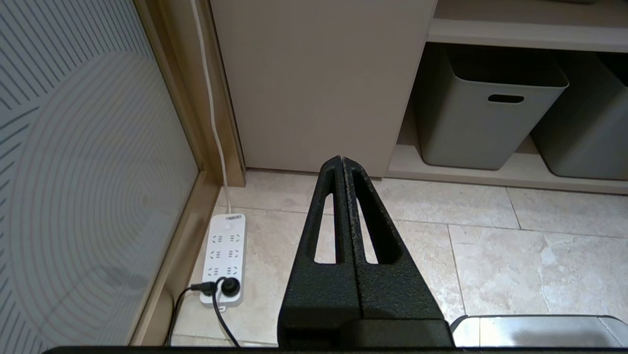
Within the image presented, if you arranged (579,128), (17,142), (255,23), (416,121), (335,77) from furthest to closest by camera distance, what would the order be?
(416,121) → (579,128) → (335,77) → (255,23) → (17,142)

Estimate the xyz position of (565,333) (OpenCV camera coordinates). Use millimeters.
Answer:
(364, 220, 455)

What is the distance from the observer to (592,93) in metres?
0.76

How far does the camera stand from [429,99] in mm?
866

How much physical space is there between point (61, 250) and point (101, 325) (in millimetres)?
153

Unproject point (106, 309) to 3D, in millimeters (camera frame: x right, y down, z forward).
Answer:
(-318, 197, 484)

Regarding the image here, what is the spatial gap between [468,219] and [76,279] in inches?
33.81

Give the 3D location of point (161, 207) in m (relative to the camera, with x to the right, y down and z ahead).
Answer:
(-0.300, 0.051, 0.622)

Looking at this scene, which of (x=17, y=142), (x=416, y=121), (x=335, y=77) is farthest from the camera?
(x=416, y=121)

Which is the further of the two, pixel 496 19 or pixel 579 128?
pixel 579 128

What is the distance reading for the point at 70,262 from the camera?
41.2 centimetres

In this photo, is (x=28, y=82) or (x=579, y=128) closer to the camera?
(x=28, y=82)

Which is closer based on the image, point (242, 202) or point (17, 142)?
point (17, 142)

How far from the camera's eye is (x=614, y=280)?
76.0cm

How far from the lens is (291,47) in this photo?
62.8 centimetres

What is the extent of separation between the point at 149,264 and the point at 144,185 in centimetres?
15.3

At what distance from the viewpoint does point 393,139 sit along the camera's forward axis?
800mm

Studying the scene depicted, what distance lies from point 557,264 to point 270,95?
32.00 inches

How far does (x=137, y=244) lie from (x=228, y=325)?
0.27 metres

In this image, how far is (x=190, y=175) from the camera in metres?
0.74

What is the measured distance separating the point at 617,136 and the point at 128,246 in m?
1.09

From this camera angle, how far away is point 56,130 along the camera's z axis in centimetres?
37.5

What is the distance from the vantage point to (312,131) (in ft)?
2.62
